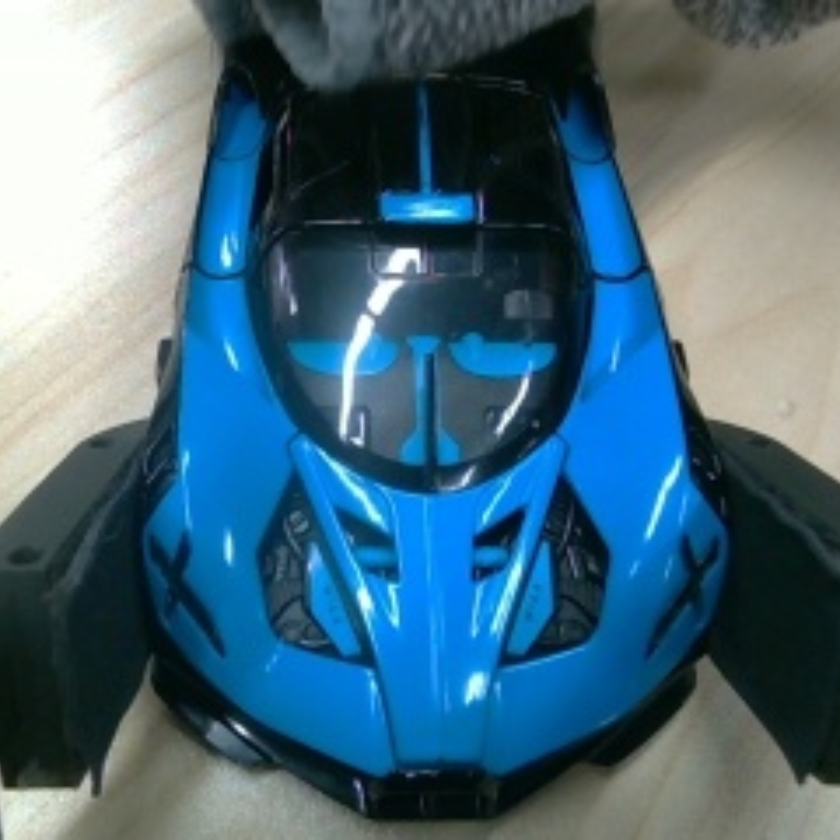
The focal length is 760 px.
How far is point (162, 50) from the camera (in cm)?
16.5
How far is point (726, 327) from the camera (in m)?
0.129
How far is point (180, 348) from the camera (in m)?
0.087
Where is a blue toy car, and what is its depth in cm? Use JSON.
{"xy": [435, 533], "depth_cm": 7.7}
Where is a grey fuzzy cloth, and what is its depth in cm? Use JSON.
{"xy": [348, 43], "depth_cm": 8.9}
